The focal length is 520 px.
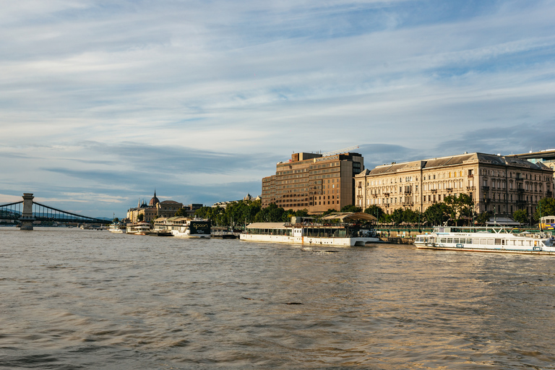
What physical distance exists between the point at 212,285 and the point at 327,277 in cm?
1190

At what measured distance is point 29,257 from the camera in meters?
69.8

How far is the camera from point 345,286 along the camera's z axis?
42.1m

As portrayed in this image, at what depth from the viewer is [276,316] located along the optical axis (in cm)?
2888

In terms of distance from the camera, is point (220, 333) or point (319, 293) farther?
point (319, 293)

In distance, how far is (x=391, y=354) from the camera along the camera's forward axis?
2122cm

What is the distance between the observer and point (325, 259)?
74188 mm

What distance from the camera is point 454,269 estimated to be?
59.3 metres

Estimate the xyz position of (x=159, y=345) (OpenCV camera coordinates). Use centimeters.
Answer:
(-506, 685, 2233)

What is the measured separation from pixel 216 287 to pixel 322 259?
33.7 metres

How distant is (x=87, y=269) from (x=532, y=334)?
43802mm

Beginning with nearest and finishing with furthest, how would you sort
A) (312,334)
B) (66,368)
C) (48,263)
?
(66,368) → (312,334) → (48,263)

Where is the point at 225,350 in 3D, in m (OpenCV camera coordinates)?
(-2.17, 6.85, 21.64)

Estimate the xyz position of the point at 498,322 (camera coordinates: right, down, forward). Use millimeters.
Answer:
(11793, 7354, 27859)

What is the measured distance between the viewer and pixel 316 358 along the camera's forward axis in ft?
67.2

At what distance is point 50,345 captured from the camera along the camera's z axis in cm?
2197

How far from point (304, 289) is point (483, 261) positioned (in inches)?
1624

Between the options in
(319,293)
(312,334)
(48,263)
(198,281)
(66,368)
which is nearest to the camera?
(66,368)

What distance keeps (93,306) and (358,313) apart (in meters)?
15.7

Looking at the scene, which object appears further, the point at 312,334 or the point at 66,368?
the point at 312,334

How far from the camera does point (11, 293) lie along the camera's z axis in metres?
35.4

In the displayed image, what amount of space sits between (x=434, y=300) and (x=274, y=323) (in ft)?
42.8

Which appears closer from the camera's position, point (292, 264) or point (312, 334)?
point (312, 334)
